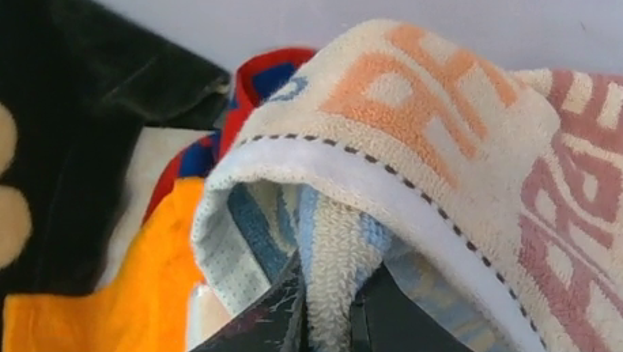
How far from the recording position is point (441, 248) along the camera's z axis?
11.2cm

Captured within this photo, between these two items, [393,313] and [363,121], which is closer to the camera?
[393,313]

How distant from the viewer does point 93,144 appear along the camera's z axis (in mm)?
365

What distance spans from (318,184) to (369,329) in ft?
0.102

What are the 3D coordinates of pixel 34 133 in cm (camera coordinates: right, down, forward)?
(-14.9, -2.3, 32.9)

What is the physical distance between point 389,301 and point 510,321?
31mm

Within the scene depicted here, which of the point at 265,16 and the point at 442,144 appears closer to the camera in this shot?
the point at 442,144

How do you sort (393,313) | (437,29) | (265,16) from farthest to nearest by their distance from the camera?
(265,16) → (437,29) → (393,313)

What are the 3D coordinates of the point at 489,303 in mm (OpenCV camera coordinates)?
(35, 25, 114)

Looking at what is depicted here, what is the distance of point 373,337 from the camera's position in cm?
8.5

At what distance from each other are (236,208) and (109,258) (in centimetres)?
25.9

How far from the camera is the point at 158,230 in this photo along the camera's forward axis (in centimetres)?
33.7

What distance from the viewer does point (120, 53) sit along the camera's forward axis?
36.1 centimetres

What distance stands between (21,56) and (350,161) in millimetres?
270

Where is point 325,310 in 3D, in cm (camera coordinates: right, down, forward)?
(0.3, 2.4, 10.4)

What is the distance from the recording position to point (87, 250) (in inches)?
14.17

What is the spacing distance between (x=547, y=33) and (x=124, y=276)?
0.265 m

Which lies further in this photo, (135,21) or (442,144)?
(135,21)

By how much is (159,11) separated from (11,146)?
10.8 centimetres

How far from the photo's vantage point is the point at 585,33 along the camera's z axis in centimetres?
26.3

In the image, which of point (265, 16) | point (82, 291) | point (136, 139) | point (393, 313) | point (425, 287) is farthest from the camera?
point (136, 139)

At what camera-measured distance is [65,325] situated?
0.335 metres

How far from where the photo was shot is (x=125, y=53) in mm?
363
